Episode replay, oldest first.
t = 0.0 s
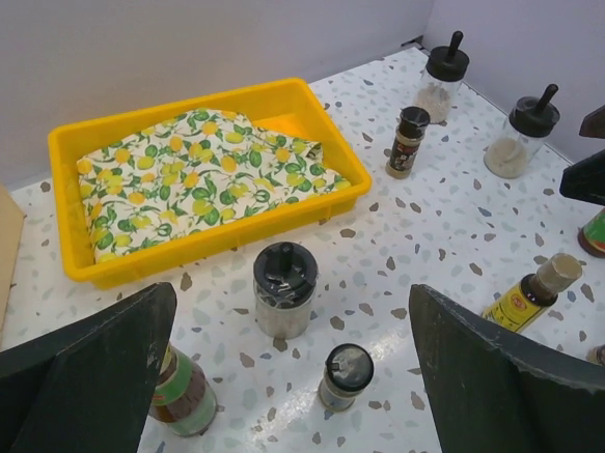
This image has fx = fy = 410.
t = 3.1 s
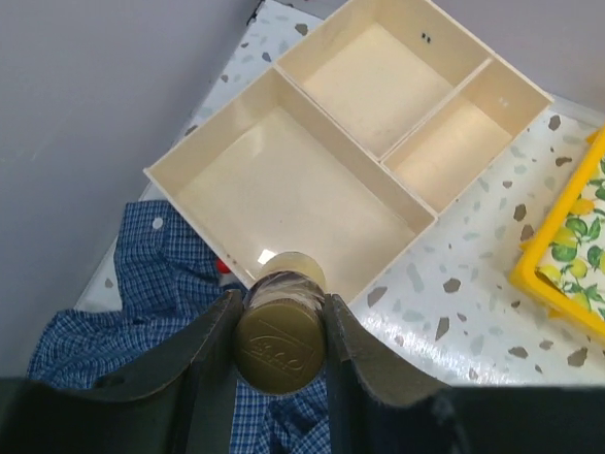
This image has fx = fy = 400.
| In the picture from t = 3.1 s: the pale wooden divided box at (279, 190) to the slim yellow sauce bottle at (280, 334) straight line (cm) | 34 |
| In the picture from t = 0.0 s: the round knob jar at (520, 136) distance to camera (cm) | 56 |
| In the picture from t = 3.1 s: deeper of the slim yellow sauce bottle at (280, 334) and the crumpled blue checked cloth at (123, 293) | crumpled blue checked cloth |
